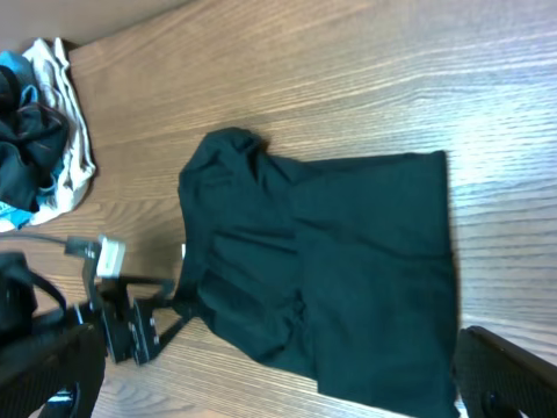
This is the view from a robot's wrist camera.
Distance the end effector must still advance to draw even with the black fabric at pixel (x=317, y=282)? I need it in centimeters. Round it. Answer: 25 cm
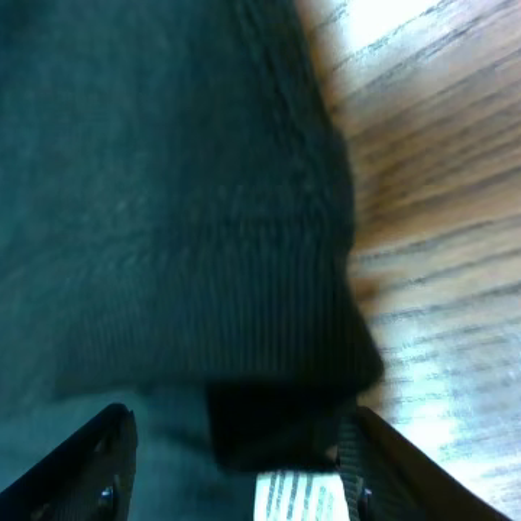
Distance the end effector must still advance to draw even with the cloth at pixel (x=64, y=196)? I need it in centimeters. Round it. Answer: 6 cm
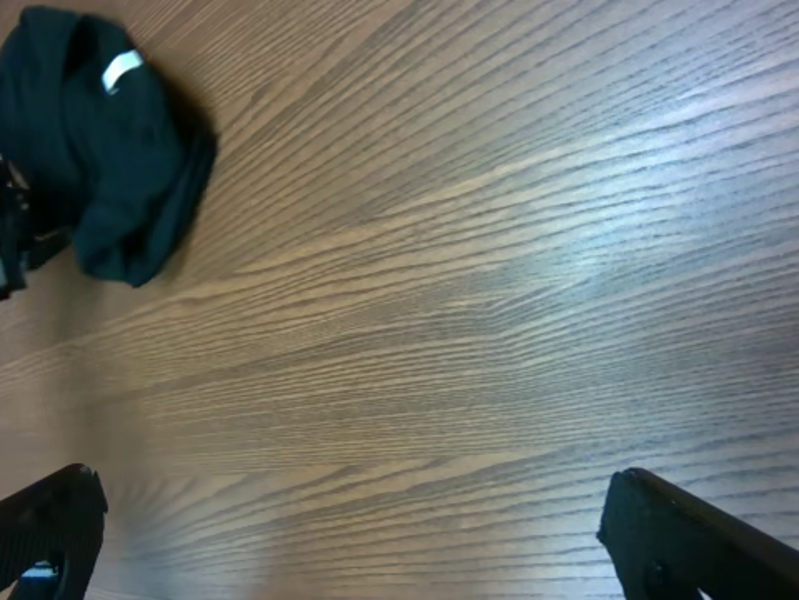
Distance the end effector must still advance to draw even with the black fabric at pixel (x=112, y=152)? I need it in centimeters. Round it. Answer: 38 cm
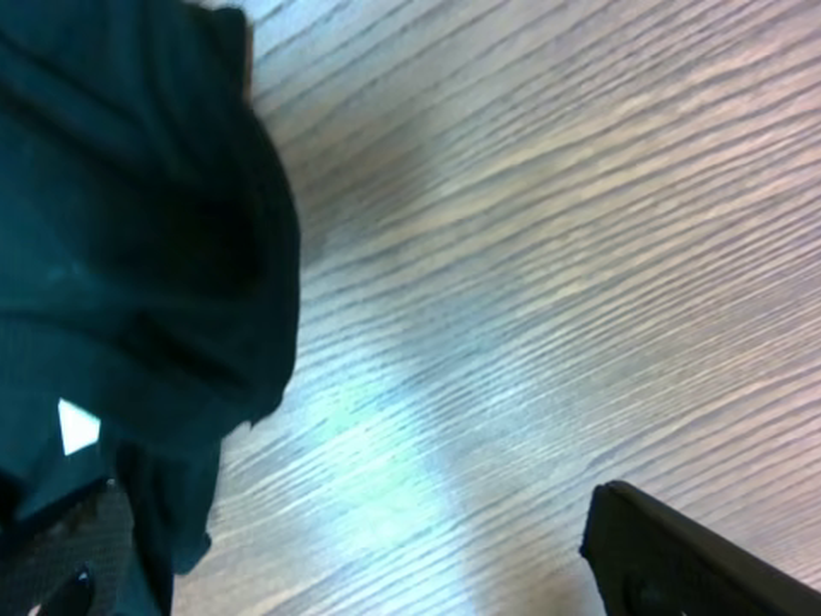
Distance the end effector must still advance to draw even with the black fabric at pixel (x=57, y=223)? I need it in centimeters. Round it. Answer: 13 cm
